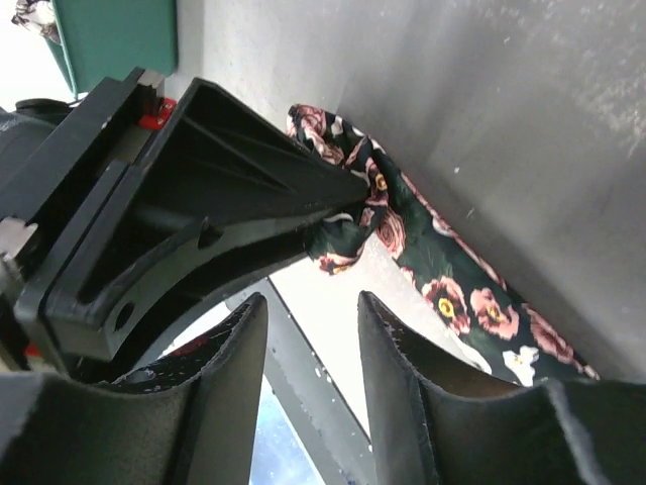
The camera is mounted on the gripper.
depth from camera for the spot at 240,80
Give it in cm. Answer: 25.6cm or so.
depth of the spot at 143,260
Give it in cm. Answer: Somewhere near 9.7cm.
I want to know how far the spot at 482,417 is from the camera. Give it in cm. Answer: Somewhere near 4.5cm.
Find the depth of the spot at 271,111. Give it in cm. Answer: I'd say 23.7cm.
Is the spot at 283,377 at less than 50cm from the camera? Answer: Yes.
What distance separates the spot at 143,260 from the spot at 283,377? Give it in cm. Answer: About 28.0cm, straight-line.
